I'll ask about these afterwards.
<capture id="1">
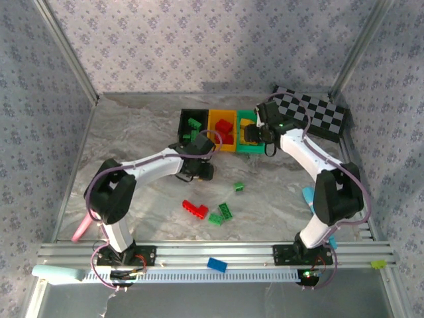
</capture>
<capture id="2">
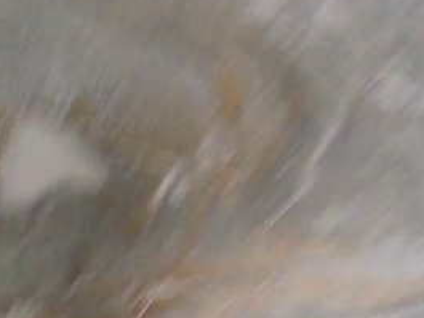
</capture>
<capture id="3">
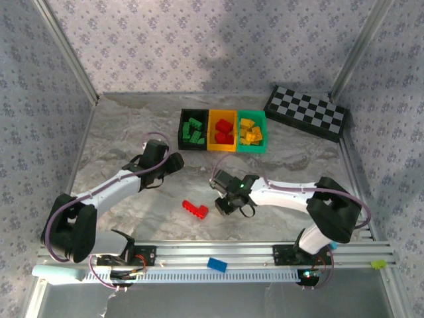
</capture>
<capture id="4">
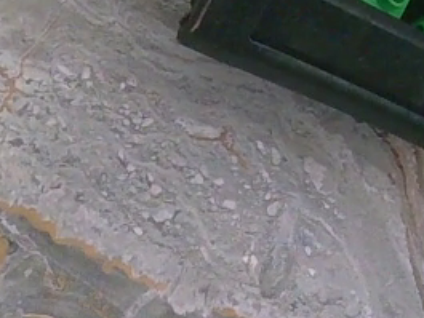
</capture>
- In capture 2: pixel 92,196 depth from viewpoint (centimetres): 13.0
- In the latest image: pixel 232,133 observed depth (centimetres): 19.9
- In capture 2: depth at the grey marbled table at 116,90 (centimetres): 13.1
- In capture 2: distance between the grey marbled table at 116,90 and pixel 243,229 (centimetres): 4.1
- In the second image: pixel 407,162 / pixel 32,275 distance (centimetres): 8.6
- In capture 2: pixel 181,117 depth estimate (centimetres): 13.4
